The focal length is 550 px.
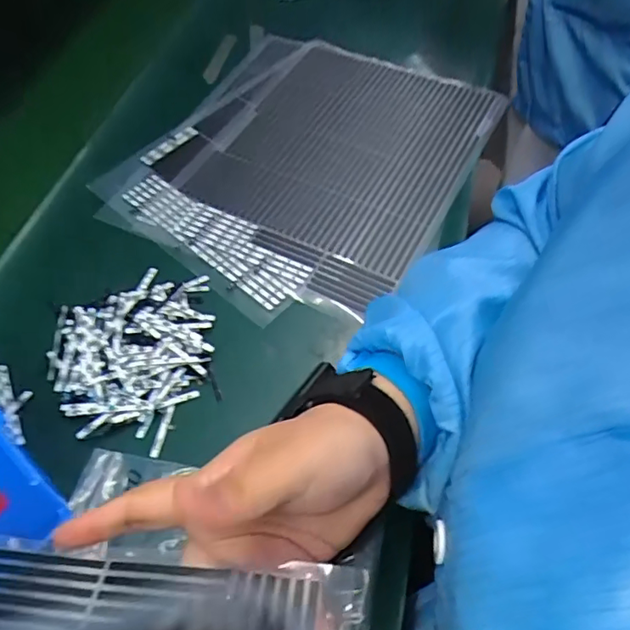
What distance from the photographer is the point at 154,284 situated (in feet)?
1.392

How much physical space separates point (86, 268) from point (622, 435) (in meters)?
0.386

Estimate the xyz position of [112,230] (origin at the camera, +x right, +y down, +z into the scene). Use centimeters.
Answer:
(-17.1, -7.1, 46.6)

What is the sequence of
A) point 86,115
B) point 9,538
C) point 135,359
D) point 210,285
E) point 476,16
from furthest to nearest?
point 86,115
point 476,16
point 210,285
point 135,359
point 9,538

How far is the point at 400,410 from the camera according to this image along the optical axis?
0.936ft

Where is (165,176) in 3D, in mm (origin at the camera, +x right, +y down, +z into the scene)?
(-139, -129, 510)

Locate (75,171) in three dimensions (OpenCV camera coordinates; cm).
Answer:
(-20.7, -12.4, 47.5)

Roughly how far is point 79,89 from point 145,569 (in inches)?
30.60

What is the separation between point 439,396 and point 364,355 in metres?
0.057

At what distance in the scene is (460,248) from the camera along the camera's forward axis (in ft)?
1.247

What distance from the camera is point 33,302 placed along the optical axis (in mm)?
428

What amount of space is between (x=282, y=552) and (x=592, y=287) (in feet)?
0.622

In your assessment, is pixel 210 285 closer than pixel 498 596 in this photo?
No

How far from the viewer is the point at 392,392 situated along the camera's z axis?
0.286 metres

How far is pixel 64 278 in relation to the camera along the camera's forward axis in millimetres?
429

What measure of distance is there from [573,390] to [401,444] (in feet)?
0.315

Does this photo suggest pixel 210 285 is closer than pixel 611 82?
Yes

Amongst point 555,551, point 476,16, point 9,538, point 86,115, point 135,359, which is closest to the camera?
point 555,551

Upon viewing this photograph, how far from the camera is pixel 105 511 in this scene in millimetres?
266

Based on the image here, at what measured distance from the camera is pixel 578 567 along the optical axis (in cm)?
18.5

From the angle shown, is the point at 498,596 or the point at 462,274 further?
the point at 462,274

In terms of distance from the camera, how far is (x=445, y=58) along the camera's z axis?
702 millimetres

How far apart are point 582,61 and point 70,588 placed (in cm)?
86.3
